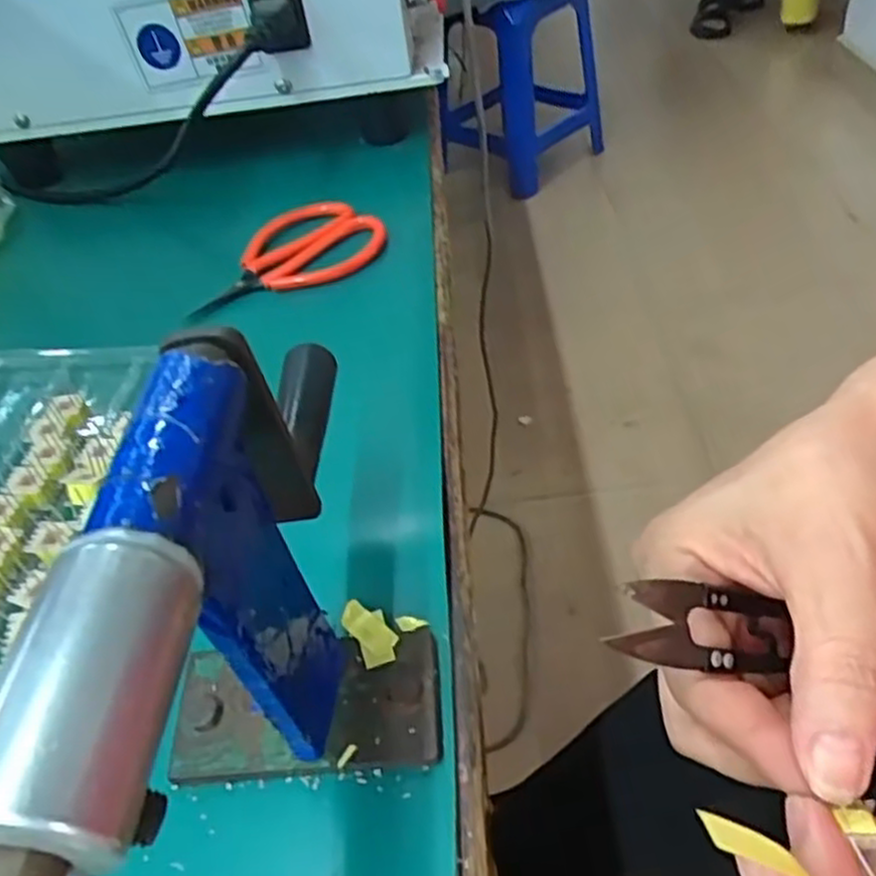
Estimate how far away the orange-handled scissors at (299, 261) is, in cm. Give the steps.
Edges: (192, 311), (377, 257)
Actual span parallel to the image plane ~ 10.6 cm
Apparent span = sqrt((377 - 192)**2 + (311 - 257)**2) = 193 px
Focal length ~ 740 px
Distance = focal length * actual span / apparent span = 740 * 10.6 / 193 = 40.6 cm
